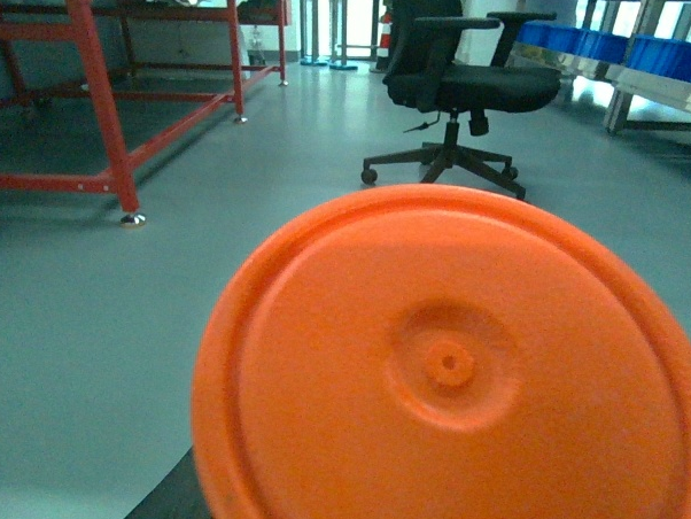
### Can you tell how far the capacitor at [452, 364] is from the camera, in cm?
7.0 cm.

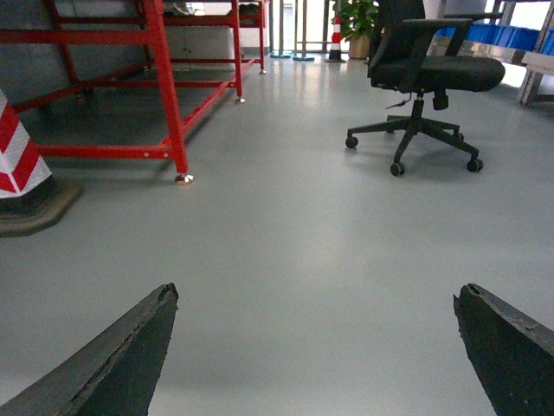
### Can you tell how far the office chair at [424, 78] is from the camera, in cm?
140.2 cm.

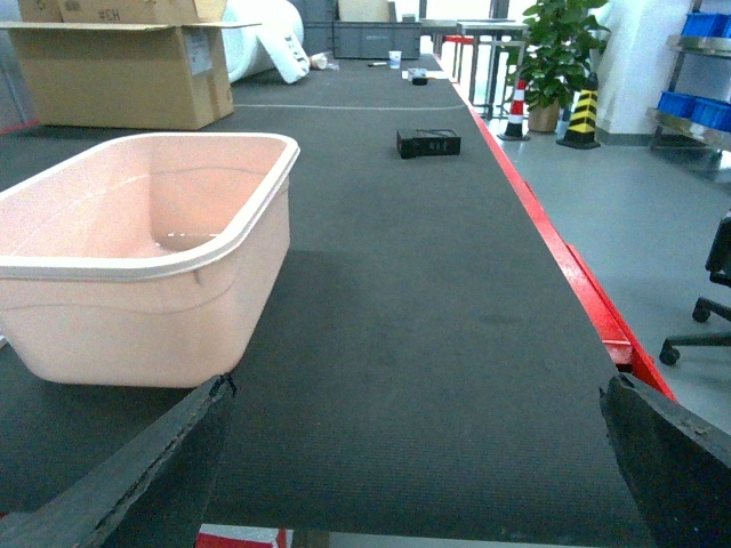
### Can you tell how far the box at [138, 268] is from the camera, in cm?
28.9 cm.

